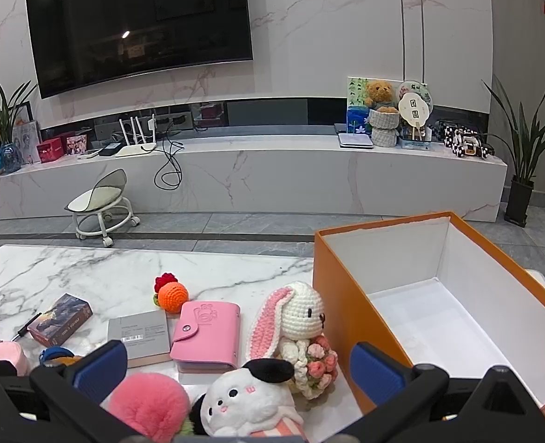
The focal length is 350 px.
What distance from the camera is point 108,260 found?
1.936 ft

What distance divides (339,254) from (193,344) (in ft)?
0.68

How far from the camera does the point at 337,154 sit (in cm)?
148.4

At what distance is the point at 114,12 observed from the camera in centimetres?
138.0

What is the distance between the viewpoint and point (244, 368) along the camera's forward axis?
292 mm

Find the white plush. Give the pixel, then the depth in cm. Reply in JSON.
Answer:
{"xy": [246, 401], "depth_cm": 25.7}

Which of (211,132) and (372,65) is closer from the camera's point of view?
(372,65)

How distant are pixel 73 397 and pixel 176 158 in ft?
5.20

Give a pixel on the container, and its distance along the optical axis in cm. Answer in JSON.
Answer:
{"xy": [344, 283], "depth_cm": 34.3}

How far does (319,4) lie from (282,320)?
157.5cm

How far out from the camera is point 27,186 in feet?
5.64

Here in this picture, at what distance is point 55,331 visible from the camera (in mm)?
390

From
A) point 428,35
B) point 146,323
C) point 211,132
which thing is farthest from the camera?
point 211,132

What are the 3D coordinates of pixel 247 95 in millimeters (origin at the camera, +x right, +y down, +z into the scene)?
(-112, -628, 1656)

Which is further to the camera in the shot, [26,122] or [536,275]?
[26,122]

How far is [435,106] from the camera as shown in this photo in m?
1.58

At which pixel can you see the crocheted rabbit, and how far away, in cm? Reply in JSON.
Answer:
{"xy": [295, 324], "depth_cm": 31.7}

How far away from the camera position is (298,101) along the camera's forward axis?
5.461 feet

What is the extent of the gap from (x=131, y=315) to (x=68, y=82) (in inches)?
67.40

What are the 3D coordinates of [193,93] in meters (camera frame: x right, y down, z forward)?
(-0.387, -0.660, 1.670)
